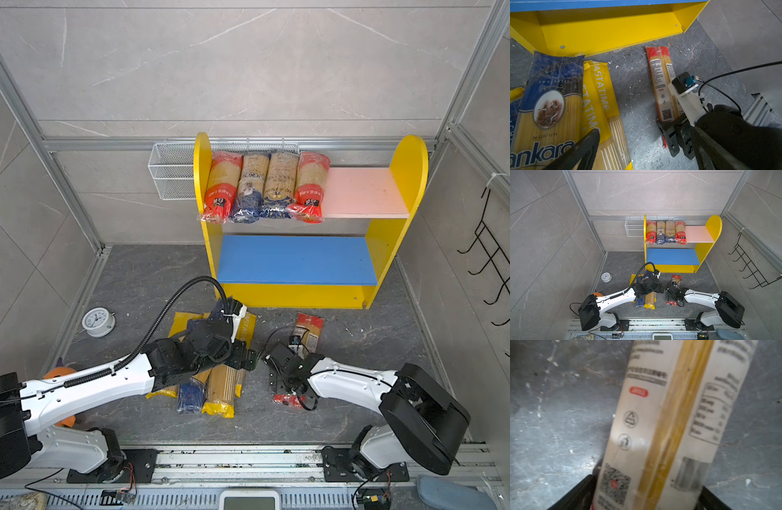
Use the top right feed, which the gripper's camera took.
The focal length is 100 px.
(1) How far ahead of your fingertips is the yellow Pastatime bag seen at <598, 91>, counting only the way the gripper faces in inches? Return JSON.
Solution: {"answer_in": 5.0}
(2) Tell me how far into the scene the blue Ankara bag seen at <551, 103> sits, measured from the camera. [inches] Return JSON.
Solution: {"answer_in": 6.0}
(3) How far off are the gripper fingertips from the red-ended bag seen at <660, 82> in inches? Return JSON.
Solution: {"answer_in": 7.9}
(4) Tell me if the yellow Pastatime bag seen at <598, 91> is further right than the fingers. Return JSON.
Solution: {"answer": false}
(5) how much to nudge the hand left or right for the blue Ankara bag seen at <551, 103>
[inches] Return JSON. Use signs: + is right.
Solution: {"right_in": -5.9}
